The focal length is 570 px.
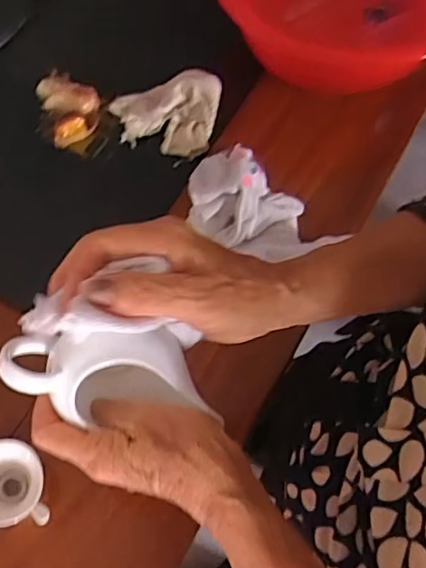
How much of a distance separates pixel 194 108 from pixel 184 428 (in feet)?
1.51

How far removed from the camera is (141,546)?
1.548 feet

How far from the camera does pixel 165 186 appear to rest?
686 millimetres

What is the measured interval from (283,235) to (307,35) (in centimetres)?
27.1

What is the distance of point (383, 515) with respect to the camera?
31.3cm

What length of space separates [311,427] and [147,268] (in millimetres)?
191

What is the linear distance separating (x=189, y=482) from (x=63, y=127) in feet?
1.57

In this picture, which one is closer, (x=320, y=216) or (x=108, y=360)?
(x=108, y=360)

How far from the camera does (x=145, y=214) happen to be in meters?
0.70

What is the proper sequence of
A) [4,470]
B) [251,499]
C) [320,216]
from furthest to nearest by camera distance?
1. [320,216]
2. [4,470]
3. [251,499]

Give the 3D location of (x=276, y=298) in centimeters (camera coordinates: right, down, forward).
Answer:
(3.4, 0.8, 32.0)

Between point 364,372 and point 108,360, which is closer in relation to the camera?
point 108,360

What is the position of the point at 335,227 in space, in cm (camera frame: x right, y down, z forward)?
(12.9, -5.8, 63.9)

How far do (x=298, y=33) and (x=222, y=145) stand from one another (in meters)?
0.17

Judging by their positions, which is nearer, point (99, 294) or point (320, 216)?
point (99, 294)

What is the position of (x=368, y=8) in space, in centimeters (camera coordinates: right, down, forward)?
(17.9, -31.9, 72.9)

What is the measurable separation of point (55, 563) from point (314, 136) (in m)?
0.53

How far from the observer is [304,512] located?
389 millimetres

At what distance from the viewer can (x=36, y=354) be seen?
1.049 ft

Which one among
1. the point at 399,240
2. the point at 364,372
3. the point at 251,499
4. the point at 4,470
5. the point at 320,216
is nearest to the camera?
the point at 251,499

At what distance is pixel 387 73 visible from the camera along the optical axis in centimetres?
70.3

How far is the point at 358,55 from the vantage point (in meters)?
0.72

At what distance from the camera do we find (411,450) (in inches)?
12.77
